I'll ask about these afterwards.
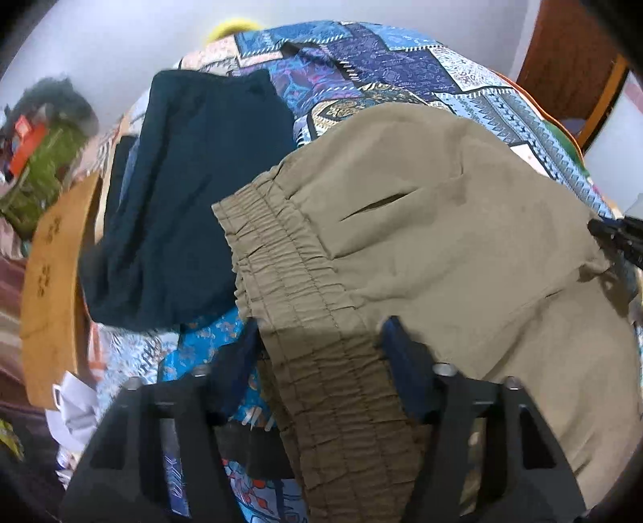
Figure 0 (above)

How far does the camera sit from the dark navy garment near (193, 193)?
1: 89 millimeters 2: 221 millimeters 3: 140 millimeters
2
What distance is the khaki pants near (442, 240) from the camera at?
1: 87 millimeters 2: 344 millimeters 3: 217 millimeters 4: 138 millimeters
4
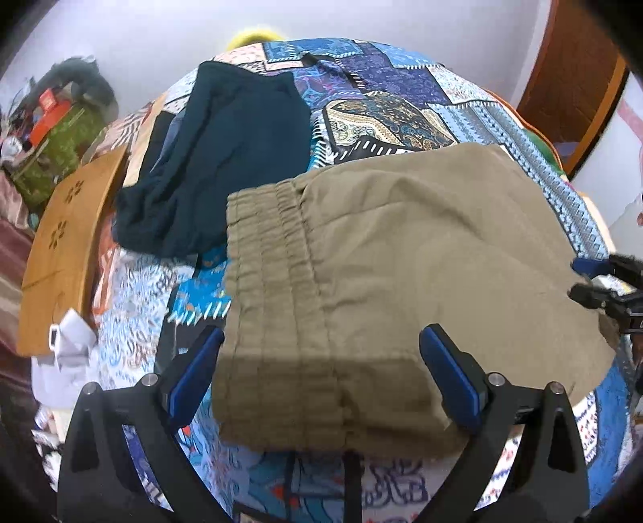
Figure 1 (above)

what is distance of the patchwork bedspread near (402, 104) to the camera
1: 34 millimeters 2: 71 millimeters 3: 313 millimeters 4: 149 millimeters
3
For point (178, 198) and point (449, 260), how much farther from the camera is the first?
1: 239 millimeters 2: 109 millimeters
2
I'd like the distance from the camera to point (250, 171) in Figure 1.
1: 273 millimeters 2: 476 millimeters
1
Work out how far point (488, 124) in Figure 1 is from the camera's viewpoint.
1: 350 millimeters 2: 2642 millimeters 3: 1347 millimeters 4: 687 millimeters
1
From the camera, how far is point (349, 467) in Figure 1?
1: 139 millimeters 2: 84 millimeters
2
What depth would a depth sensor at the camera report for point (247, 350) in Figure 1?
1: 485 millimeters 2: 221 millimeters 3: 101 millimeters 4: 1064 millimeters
3
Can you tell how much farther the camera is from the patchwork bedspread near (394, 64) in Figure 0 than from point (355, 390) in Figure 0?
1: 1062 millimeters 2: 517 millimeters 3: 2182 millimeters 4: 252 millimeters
4
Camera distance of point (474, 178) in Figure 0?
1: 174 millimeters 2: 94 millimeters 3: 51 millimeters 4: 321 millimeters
1
